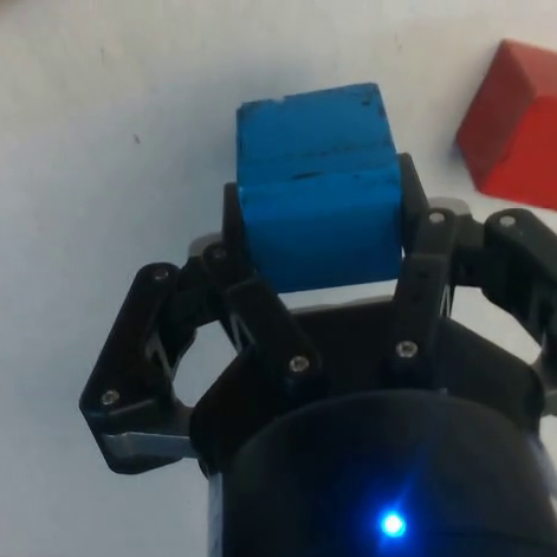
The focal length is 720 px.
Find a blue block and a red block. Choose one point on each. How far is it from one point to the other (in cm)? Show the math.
Blue block: at (321, 187), depth: about 19.7 cm
Red block: at (539, 128), depth: about 28.3 cm
Gap in the image plane: about 10.3 cm
Depth gap = 28.3 - 19.7 = 8.6 cm
Total distance = sqrt(gap in the image plane^2 + depth gap^2) = sqrt(10.3^2 + 8.6^2) = 13.4 cm
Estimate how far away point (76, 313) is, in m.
0.42
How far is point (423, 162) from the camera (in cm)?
35.1
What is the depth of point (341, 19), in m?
0.31
